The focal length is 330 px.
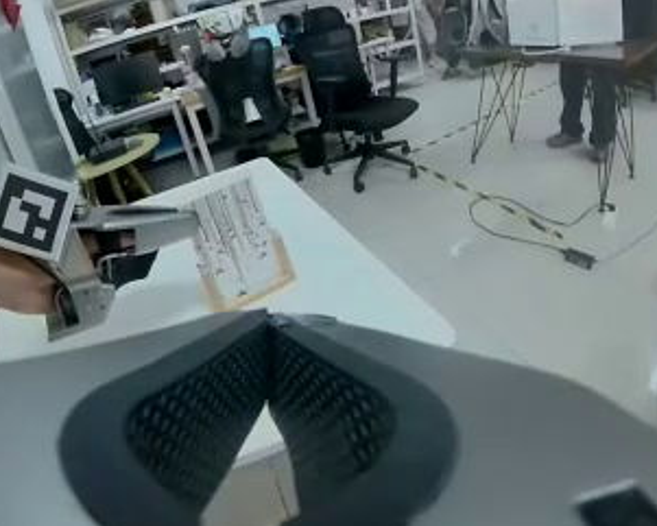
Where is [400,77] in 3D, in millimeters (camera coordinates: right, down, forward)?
(1011, -2294, 3782)

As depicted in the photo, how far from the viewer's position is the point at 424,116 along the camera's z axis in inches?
109.96

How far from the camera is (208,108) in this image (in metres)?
1.96

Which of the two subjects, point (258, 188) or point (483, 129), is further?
point (483, 129)

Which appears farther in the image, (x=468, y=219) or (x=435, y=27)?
(x=435, y=27)

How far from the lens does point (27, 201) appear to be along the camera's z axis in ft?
0.62

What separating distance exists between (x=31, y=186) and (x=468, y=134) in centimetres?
268.5

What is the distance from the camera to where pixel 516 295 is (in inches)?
49.60

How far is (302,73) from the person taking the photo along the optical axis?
6.955ft

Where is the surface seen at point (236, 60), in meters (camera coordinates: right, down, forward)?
(-0.523, -1.171, 1.623)

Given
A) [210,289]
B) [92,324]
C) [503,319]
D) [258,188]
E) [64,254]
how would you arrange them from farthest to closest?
[503,319] > [258,188] > [210,289] > [92,324] > [64,254]

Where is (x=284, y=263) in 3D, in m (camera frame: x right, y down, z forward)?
(-0.050, 0.001, 0.391)

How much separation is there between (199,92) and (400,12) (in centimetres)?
272.3

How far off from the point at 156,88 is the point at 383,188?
2.18 meters

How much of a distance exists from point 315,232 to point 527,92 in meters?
3.40

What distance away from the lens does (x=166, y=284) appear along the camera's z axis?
0.45 metres

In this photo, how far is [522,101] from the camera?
263.5 cm

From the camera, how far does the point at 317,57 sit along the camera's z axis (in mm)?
1859

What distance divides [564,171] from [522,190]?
0.35m

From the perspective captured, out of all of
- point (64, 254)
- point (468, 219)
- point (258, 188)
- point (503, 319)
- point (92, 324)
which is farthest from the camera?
point (468, 219)

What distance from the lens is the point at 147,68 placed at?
2250 millimetres

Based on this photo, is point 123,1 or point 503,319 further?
point 123,1

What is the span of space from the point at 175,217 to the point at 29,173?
139mm
